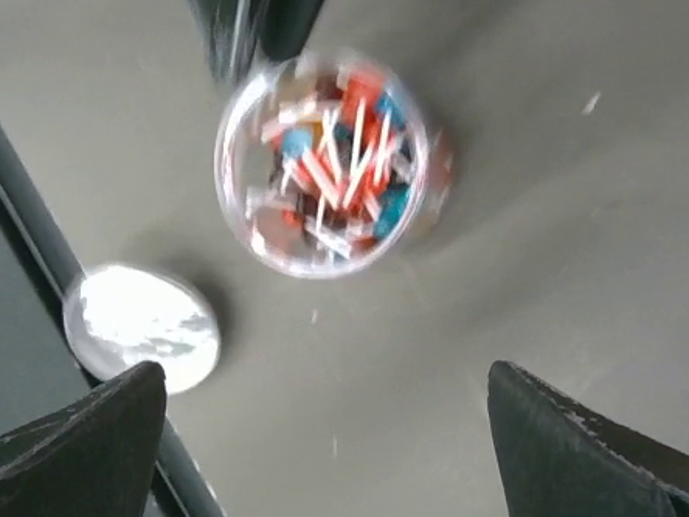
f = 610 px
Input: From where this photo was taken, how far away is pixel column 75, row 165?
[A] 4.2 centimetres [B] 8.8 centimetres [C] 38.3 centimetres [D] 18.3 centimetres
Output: [C] 38.3 centimetres
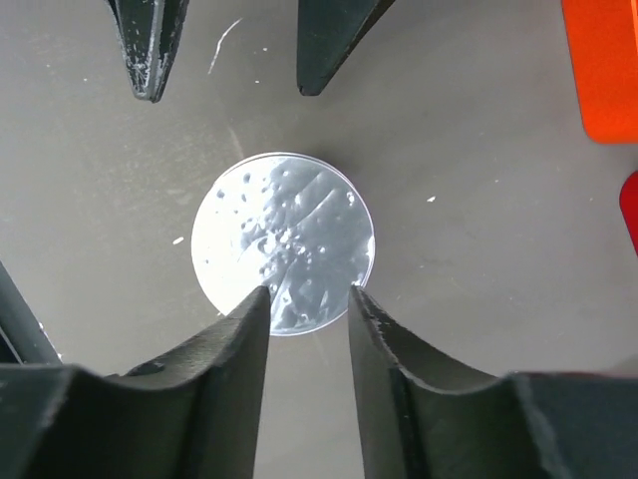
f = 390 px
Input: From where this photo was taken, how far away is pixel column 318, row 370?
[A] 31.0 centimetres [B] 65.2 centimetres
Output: [A] 31.0 centimetres
